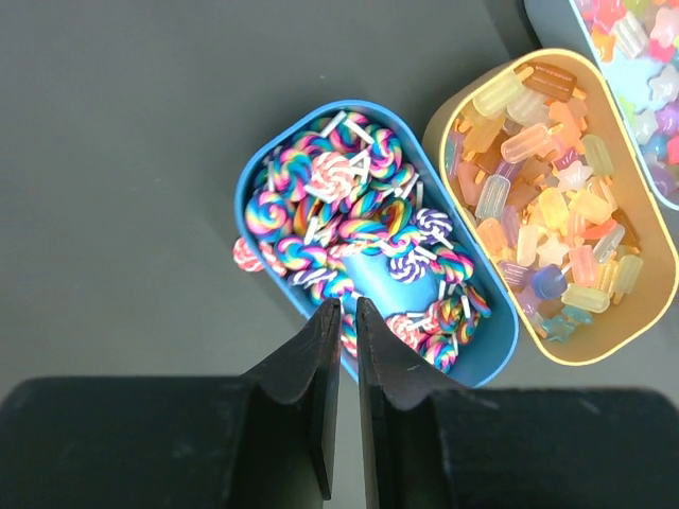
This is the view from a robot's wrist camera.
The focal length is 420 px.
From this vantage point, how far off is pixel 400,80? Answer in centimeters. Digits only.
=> 24.2
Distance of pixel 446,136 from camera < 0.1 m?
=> Nope.
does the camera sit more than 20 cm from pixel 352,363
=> Yep.
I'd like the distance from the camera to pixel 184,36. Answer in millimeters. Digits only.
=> 221
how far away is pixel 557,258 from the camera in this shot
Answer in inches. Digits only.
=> 10.8
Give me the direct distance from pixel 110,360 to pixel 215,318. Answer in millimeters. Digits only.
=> 72
